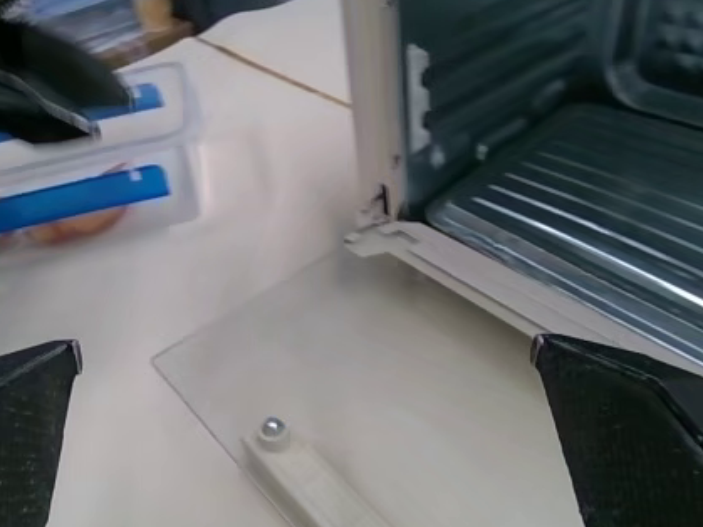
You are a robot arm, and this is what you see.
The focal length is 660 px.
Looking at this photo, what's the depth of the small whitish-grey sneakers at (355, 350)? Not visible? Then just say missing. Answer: missing
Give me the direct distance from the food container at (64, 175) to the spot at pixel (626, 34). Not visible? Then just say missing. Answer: about 34.0 centimeters
